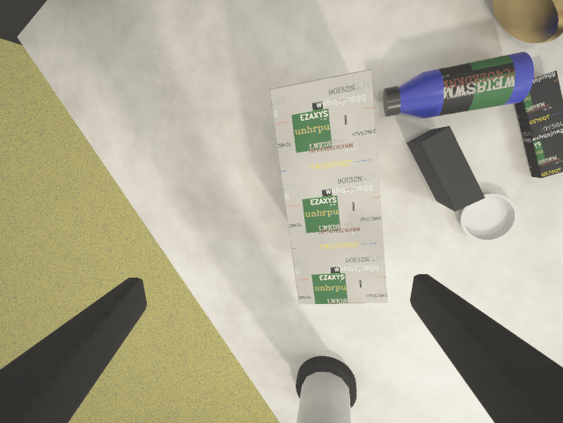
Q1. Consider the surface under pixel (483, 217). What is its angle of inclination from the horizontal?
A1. 0 degrees.

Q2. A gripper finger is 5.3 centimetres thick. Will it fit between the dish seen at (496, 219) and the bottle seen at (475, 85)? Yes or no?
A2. Yes.

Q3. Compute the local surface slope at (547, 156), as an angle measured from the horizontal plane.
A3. 0 degrees.

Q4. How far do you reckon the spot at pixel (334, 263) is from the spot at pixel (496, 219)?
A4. 22.3 centimetres.

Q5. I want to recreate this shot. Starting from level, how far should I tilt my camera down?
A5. 73 degrees.

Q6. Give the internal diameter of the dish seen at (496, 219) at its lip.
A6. 5.2 centimetres.

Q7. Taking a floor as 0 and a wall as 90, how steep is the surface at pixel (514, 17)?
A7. 90 degrees.

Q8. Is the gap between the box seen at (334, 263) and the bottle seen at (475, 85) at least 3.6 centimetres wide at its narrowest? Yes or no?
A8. No.

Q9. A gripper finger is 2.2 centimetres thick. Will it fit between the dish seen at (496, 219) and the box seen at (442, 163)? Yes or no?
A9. No.

